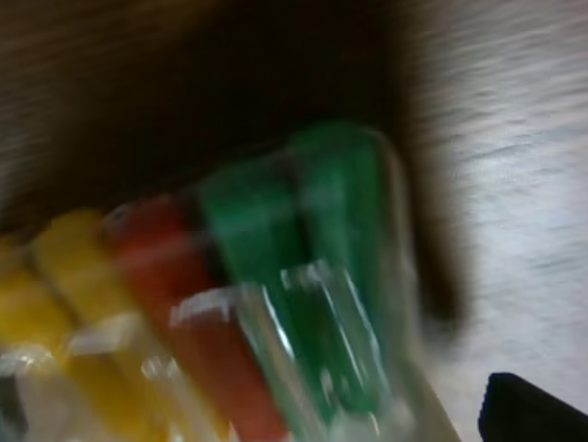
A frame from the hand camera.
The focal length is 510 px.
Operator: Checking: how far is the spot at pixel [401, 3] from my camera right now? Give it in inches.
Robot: 2.7
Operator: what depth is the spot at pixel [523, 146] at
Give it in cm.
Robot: 8.1
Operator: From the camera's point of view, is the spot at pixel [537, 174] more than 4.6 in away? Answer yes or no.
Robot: no
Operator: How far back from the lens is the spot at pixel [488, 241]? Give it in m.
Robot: 0.091
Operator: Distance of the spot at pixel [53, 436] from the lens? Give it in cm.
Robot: 7.7
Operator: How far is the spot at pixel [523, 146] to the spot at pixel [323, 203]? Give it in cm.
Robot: 3.7
